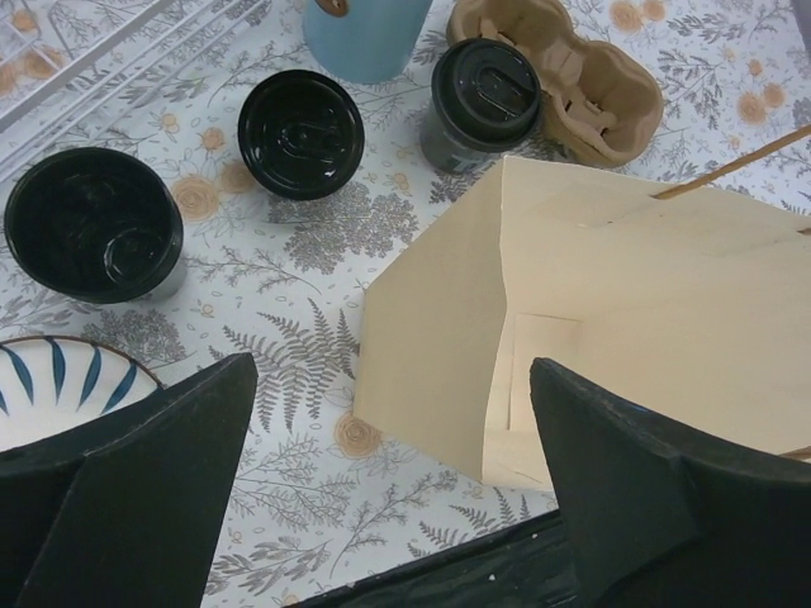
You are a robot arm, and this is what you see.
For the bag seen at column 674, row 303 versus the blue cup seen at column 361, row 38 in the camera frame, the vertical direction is down.
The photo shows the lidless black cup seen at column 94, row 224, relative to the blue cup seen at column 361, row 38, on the left.
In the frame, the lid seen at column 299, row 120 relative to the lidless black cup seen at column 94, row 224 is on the right.
